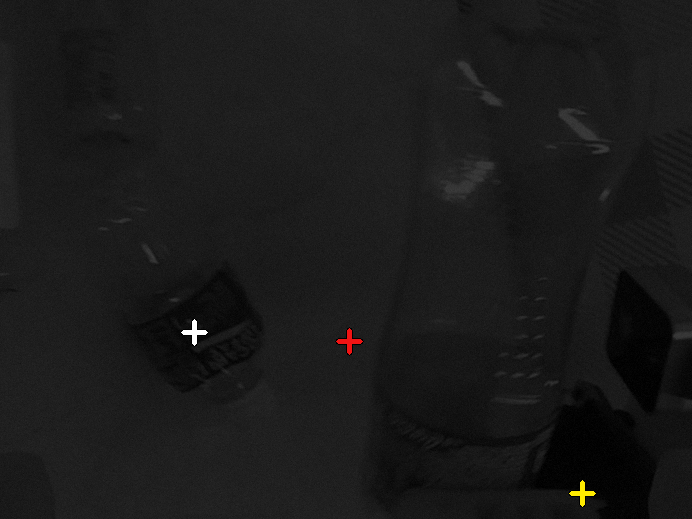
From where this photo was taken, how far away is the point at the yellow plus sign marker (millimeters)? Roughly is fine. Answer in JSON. {"estimate_mm": 197}
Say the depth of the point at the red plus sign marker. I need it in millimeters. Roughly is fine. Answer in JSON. {"estimate_mm": 475}
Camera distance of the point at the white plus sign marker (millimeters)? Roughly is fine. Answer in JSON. {"estimate_mm": 307}
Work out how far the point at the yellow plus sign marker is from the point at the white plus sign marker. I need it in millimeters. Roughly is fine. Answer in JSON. {"estimate_mm": 195}
